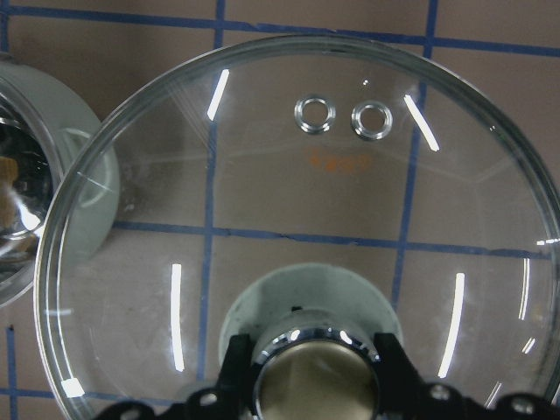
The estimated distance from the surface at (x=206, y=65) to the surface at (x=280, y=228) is 0.292 m.
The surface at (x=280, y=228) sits 0.445 m from the camera.
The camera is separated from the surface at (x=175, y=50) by 0.459 m.
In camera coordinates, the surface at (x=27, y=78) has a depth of 0.374 m.
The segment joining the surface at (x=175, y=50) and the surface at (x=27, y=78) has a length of 0.154 m.
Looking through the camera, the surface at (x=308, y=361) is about 0.123 m away.
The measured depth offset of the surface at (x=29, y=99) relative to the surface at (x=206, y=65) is 0.178 m.
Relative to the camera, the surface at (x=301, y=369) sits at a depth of 0.123 m.
